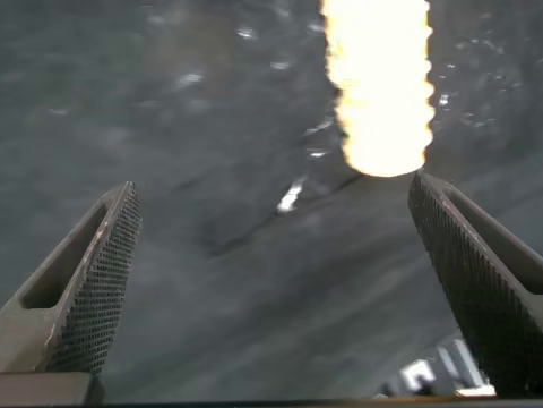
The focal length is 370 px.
How much farther pixel <83, 30> is than pixel <101, 244> from the camera: 0.097 meters.
In this image, the depth of pixel <143, 188> is roughly 0.224 meters.
The depth of pixel <3, 160> is 0.189 meters.
A string stretched from pixel <154, 83> to pixel <101, 244> would measure 0.146 meters.
Depth-wise, of pixel <154, 83> and pixel <191, 383>, the nearer is pixel <154, 83>.
